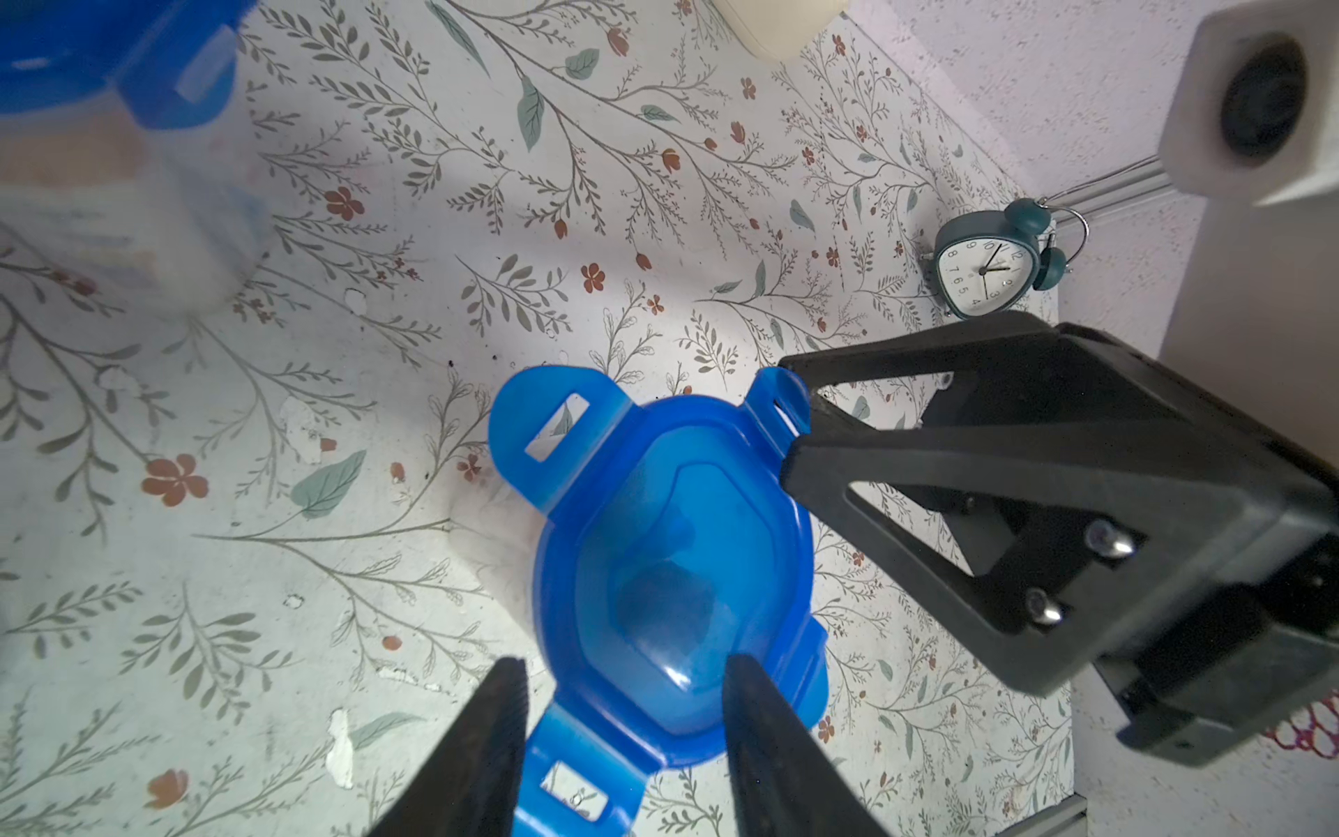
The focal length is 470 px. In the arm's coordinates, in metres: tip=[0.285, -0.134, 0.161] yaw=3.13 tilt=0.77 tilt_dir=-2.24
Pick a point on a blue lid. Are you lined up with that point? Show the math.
Blue lid: at (674, 579)
Going straight down, the gripper lands at: (637, 679)
Offset right in the image: about 0.022 m
Offset up in the image: about 0.013 m
Image right, in the arm's axes = (cos(yaw), sin(yaw)) = (cos(3.13), sin(3.13)) = (-1.000, 0.012)
Image up, in the arm's axes = (-sin(yaw), cos(yaw)) = (-0.012, -1.000)
Move = offset right * image right + offset up * image up = 0.022 * (-1.000, 0.012) + 0.013 * (-0.012, -1.000) = (-0.022, -0.013) m
Goal = tip + move = (0.285, -0.134) + (-0.022, -0.013) = (0.263, -0.147) m
Distance to move = sqrt((-0.022)^2 + (-0.013)^2) = 0.026 m
Lined up (within 0.02 m)? 0.026 >= 0.02, so no
